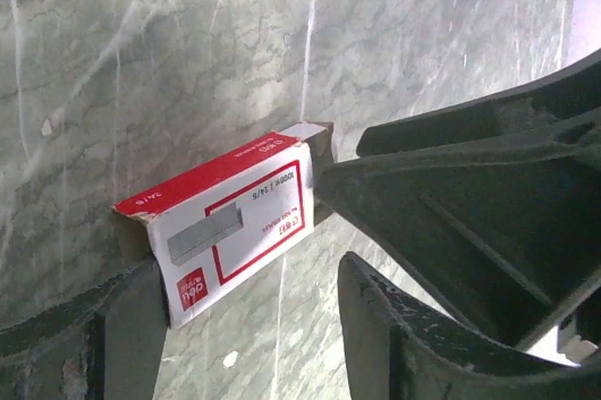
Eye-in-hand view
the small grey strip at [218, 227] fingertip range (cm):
1.5
